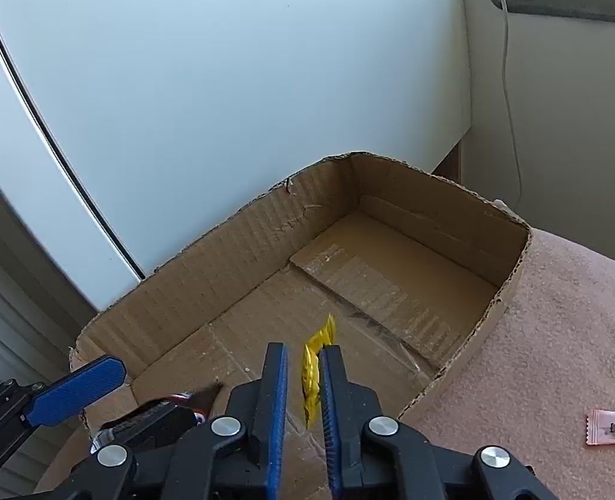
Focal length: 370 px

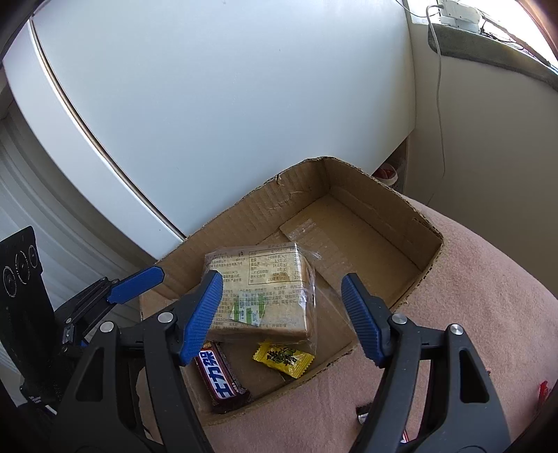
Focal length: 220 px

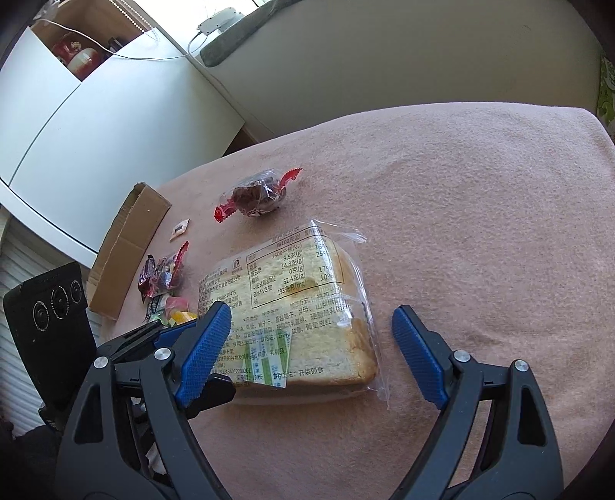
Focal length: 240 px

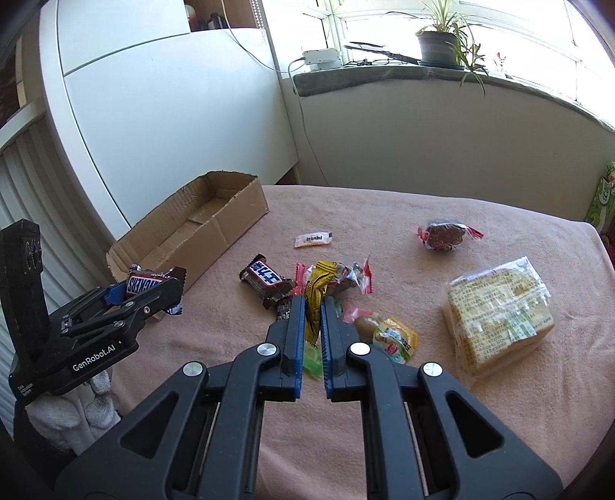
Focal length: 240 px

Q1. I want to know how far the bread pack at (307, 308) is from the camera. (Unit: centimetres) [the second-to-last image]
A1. 9.9 centimetres

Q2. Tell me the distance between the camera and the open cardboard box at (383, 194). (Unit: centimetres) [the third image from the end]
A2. 17.8 centimetres

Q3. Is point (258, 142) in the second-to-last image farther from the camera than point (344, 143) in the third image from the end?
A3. yes

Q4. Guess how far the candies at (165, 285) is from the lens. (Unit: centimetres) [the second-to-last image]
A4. 20.8 centimetres

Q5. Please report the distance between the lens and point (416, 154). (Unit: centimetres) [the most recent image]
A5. 61.8 centimetres

